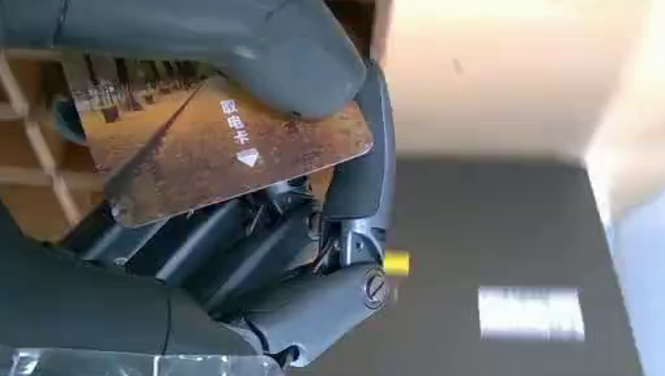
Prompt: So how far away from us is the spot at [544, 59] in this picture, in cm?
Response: It's roughly 32.7cm from the lens.

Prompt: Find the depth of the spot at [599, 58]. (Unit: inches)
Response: I'd say 12.7in.

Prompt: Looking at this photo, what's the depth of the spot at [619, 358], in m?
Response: About 0.347m from the camera.

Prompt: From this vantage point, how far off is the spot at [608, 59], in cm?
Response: Around 32.4cm.

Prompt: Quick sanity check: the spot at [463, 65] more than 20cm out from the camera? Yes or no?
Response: yes

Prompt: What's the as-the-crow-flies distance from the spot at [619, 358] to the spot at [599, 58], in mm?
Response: 185mm

